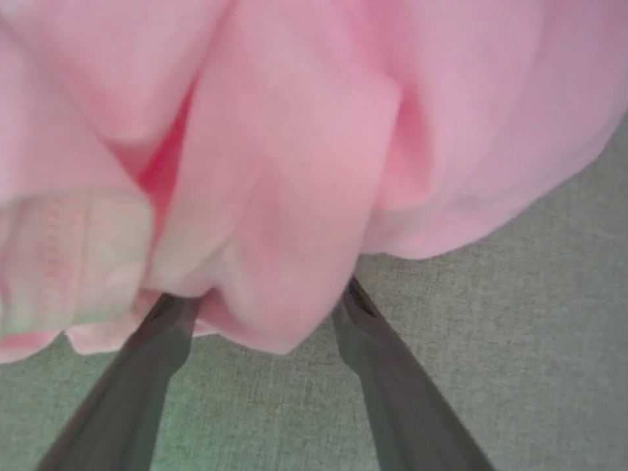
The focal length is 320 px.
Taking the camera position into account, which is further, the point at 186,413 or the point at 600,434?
the point at 600,434

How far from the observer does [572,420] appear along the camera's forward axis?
114mm

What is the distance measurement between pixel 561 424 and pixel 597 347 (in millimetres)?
29

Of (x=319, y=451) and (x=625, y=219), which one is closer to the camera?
(x=319, y=451)

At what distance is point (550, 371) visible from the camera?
0.374ft

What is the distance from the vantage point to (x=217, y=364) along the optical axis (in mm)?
96

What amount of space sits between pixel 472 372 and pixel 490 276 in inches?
1.24

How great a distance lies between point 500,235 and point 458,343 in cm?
3.9

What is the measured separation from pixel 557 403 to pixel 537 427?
1.1cm

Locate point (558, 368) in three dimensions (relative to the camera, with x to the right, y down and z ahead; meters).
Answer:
(0.081, 0.045, 0.115)

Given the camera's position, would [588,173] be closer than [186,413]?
No

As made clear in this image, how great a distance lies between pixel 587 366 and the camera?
0.117 meters

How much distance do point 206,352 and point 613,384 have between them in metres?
0.139

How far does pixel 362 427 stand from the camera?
99 millimetres

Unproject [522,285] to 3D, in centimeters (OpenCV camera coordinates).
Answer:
(6.9, 1.7, 11.5)

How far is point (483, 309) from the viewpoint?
11.1cm

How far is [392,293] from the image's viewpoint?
107 millimetres

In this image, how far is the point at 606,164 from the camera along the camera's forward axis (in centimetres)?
12.5

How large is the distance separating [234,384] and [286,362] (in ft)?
0.056

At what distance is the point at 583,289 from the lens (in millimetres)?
119

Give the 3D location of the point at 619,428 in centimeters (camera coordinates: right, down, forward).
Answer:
(10.6, 6.7, 11.7)
